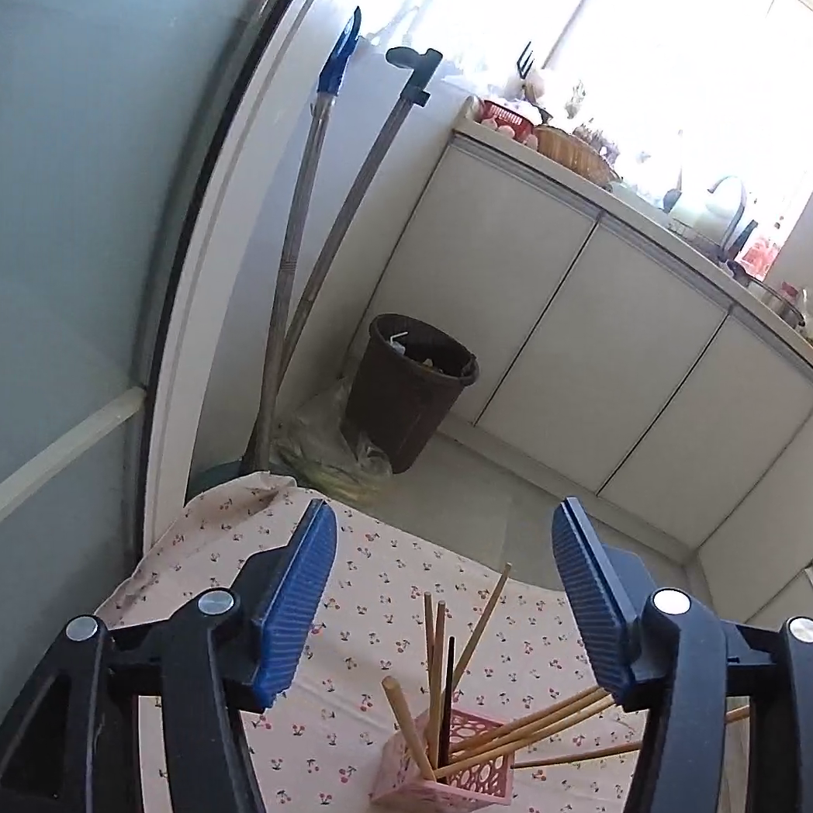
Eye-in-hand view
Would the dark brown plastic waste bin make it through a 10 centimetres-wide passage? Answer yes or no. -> No
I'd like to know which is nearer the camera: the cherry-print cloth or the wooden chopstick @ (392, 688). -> The wooden chopstick
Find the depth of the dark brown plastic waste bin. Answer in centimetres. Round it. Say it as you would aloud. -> Ninety-seven centimetres
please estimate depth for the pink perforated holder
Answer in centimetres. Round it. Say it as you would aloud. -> Twenty-six centimetres
